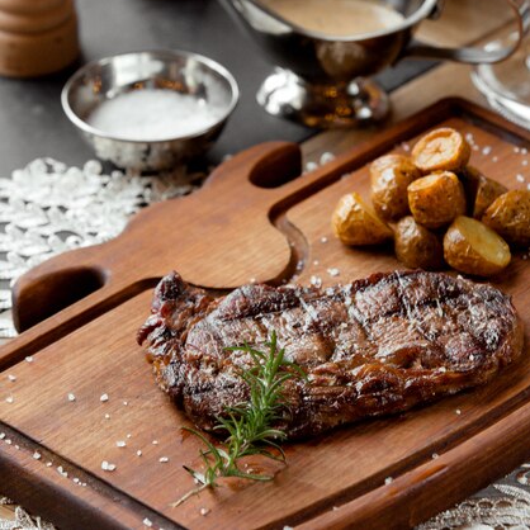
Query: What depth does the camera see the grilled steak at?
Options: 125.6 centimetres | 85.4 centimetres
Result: 85.4 centimetres
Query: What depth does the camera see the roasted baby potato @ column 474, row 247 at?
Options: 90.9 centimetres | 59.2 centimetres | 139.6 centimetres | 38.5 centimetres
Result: 90.9 centimetres
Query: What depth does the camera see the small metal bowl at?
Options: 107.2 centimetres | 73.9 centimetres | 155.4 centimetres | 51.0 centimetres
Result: 107.2 centimetres
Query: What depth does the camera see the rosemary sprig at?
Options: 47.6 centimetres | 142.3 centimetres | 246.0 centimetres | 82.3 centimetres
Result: 82.3 centimetres
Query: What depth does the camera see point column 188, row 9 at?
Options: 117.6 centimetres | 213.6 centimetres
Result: 117.6 centimetres
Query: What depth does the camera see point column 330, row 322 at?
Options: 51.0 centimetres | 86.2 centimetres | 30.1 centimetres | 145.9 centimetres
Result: 86.2 centimetres
